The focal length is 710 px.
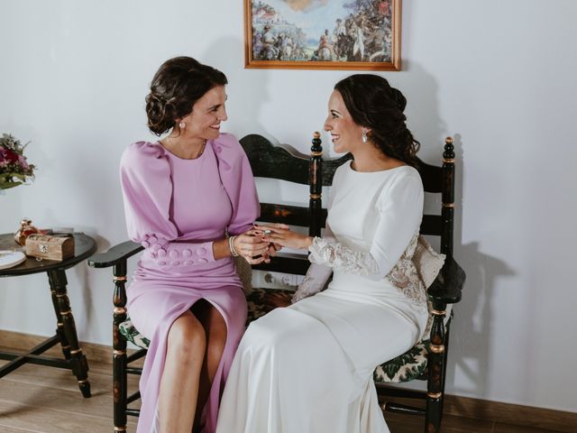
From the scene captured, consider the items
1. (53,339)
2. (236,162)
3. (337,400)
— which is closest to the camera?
(337,400)

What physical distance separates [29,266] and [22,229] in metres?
0.30

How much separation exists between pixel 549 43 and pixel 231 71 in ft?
4.15

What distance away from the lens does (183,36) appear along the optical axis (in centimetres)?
302

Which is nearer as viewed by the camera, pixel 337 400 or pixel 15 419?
pixel 337 400

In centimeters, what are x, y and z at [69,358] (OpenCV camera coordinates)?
(-102, 66, 330)

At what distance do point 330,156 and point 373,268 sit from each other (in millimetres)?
695

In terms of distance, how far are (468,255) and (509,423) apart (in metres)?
0.74

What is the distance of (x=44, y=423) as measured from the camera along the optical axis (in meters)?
2.95

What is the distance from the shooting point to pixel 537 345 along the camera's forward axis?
2826 mm

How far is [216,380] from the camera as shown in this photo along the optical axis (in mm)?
2424

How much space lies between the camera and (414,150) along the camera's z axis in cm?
262

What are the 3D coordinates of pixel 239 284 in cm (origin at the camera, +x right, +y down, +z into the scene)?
(-19, 26, 275)

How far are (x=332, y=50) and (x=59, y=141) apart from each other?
1.40m

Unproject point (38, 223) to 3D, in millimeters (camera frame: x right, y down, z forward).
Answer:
(-1235, 33, 3486)

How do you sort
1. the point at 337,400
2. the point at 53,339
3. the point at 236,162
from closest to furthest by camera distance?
the point at 337,400 < the point at 236,162 < the point at 53,339

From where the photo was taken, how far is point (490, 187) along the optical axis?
2729 millimetres

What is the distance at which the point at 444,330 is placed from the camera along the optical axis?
2346mm

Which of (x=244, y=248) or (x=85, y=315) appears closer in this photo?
(x=244, y=248)

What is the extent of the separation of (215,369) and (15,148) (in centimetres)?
140

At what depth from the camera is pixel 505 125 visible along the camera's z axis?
8.73 feet

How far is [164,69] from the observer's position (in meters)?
2.56
